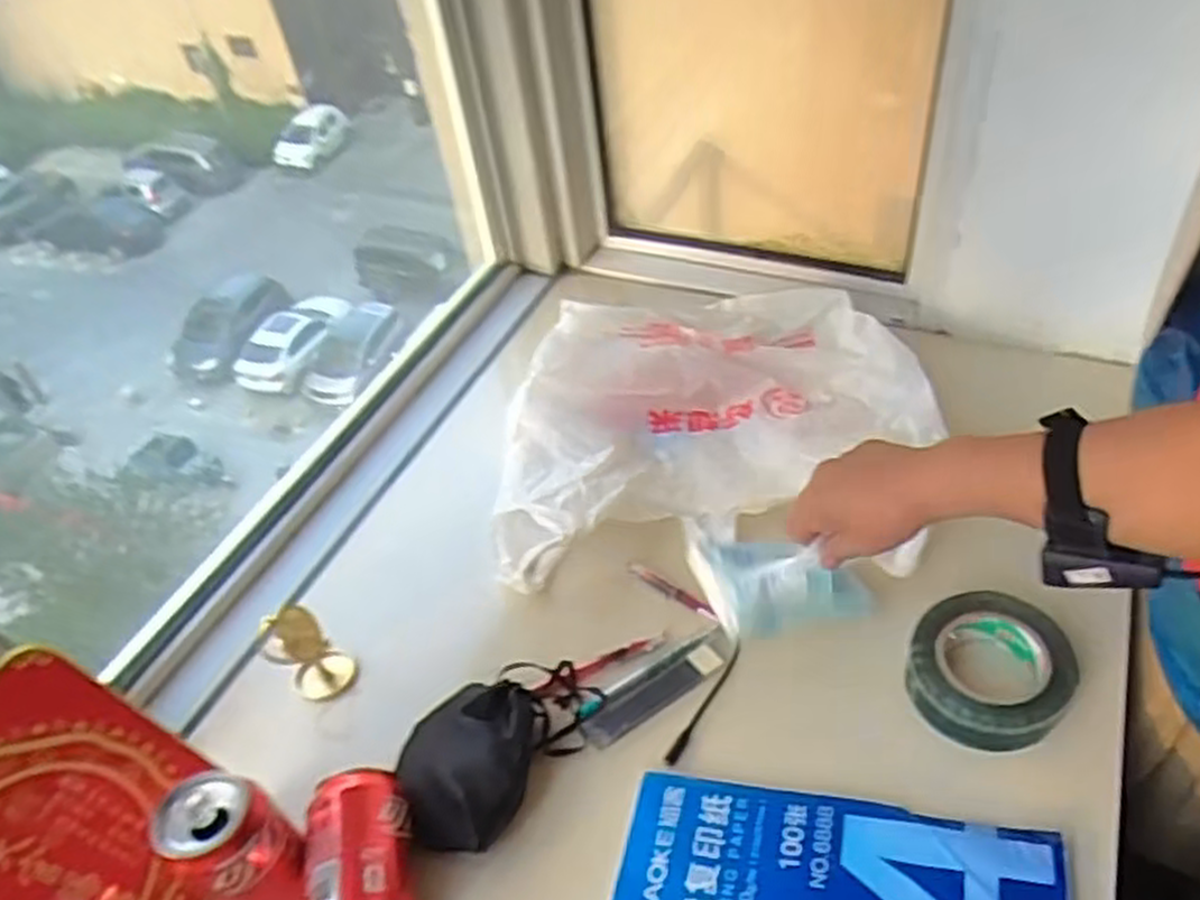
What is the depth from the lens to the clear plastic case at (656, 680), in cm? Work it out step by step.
Opposite edges: (581, 734), (727, 637)
True span parallel to the image plane ≈ 13.9 cm
Apparent span = √((727 - 581)² + (734 - 637)²) = 175 px
Focal length ≈ 900 px
Distance from the camera = focal length · true span / apparent span = 900 · 13.9 / 175 = 71.5 cm
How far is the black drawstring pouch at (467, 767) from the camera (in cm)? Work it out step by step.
Opposite edges: (474, 683), (474, 854)
True span parallel to the image plane ≈ 12.4 cm
Apparent span = 854 - 683 = 171 px
Distance from the camera = focal length · true span / apparent span = 900 · 12.4 / 171 = 65.3 cm
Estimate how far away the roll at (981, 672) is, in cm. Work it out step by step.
Opposite edges: (904, 673), (1080, 673)
True span parallel to the image plane ≈ 13.7 cm
Apparent span = 1080 - 904 = 176 px
Distance from the camera = focal length · true span / apparent span = 900 · 13.7 / 176 = 70.1 cm
